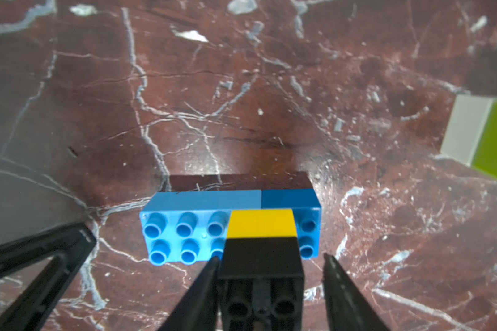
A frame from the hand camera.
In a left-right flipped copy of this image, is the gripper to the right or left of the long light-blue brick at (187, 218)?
left

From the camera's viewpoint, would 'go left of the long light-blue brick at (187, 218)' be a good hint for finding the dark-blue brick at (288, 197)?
no

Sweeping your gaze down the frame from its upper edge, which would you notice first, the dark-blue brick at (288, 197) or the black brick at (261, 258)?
the dark-blue brick

